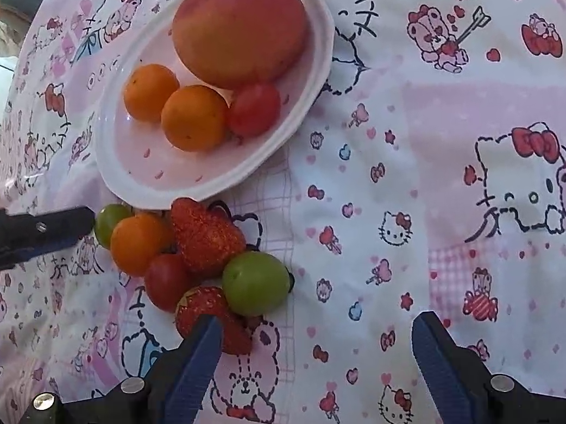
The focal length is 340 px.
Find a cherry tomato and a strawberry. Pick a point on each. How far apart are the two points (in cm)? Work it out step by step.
Cherry tomato: pixel (256, 107), depth ≈ 17.9 cm
Strawberry: pixel (208, 239), depth ≈ 16.2 cm
Offset across the image ≈ 7.7 cm
Depth offset = 17.9 - 16.2 = 1.7 cm
Straight-line distance = √(offset across the image² + depth offset²) = √(7.7² + 1.7²) = 7.9 cm
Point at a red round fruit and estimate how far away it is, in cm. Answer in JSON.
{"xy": [165, 278], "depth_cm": 17.0}
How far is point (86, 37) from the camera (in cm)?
26.5
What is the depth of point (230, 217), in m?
0.191
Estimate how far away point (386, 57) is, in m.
0.173
